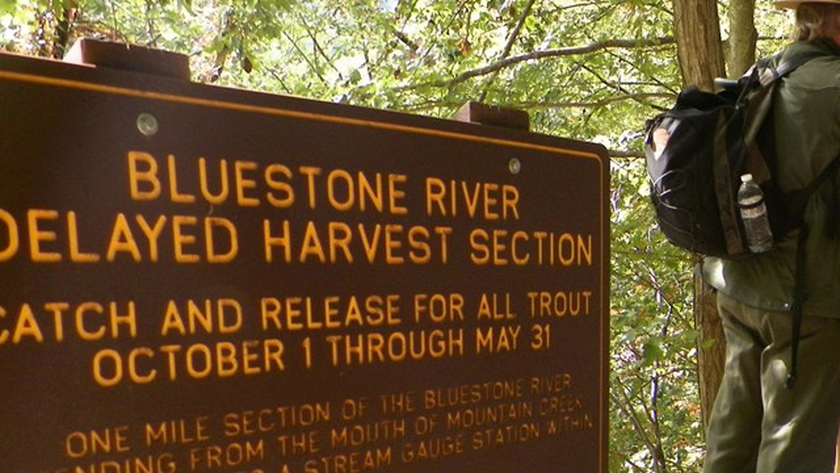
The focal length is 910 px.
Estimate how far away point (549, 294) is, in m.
1.75
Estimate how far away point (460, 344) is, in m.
1.64
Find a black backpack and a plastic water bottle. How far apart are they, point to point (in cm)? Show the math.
Black backpack: pixel (718, 163), depth ≈ 220.4 cm
Plastic water bottle: pixel (754, 214), depth ≈ 215.2 cm
Offset in the image plane ≈ 14.2 cm
Depth offset = 220.4 - 215.2 = 5.2 cm
Straight-line distance = √(offset in the image plane² + depth offset²) = √(14.2² + 5.2²) = 15.1 cm
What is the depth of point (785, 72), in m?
2.21
